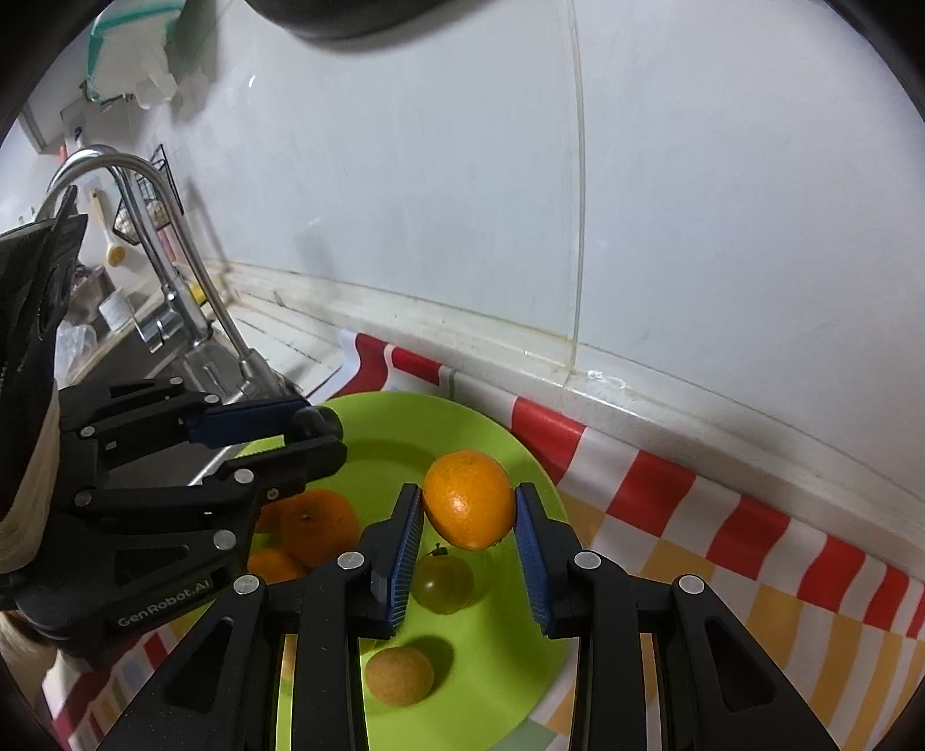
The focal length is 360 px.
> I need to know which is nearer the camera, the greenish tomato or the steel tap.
The greenish tomato
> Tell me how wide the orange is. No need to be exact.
Approx. 3 cm
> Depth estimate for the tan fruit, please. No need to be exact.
Approx. 10 cm
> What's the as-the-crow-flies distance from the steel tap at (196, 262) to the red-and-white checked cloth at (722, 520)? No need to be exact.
Approx. 35 cm
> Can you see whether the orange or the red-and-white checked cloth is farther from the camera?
The red-and-white checked cloth
